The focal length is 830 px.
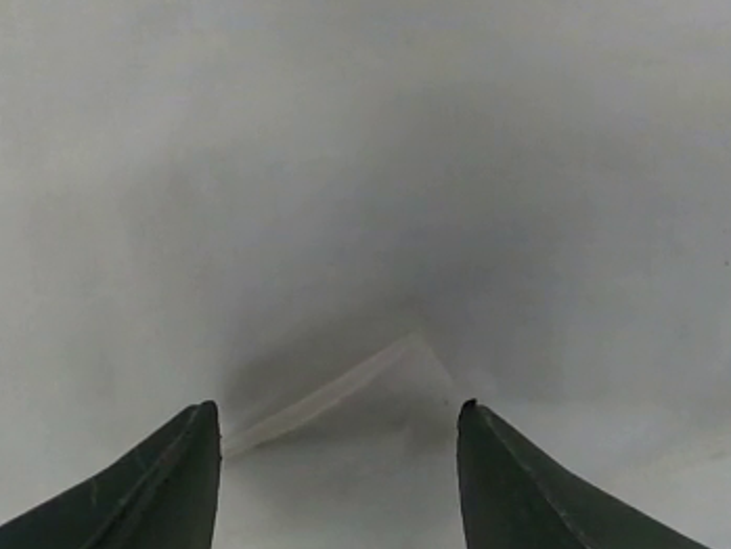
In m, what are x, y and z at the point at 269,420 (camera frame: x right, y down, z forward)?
(-0.020, 0.030, 0.165)

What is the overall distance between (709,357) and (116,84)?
0.119 metres

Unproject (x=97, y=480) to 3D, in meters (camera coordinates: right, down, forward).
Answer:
(-0.035, 0.027, 0.104)

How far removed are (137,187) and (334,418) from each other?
0.059 metres

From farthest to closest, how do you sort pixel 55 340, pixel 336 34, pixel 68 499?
pixel 55 340 → pixel 336 34 → pixel 68 499

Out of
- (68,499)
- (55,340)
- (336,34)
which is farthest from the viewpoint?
(55,340)

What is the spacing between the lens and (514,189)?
0.481 feet

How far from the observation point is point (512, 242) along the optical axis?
0.492 ft

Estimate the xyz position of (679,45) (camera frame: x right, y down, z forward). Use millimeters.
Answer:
(51, -37, 137)

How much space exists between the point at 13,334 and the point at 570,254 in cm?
10.8

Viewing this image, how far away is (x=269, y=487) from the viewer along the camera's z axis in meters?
0.171

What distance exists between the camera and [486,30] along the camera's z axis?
0.137 metres

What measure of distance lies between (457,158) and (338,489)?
73mm

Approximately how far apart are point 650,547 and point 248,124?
3.75 inches

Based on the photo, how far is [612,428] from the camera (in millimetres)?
163

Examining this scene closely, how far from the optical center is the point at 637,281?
152mm

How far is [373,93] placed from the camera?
0.464ft

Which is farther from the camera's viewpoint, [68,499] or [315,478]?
[315,478]

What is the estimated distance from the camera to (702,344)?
15.6 centimetres

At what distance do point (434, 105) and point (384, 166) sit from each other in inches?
0.53

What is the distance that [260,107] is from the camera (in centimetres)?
14.3
